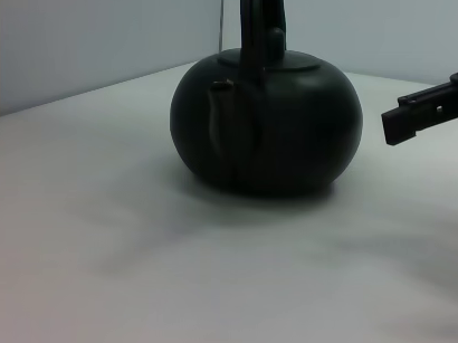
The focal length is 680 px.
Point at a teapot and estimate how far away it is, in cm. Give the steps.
Location: (266, 116)
Edge pixels: (210, 57), (358, 140)
Size in pixels = √((358 - 210)² + (140 - 57)²) = 170 px
Real size ≈ 11.2 cm
Depth = focal length · real size / size in pixels = 680 · 11.2 / 170 = 44.8 cm
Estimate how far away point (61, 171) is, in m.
0.478
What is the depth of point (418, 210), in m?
0.440
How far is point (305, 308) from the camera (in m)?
0.320
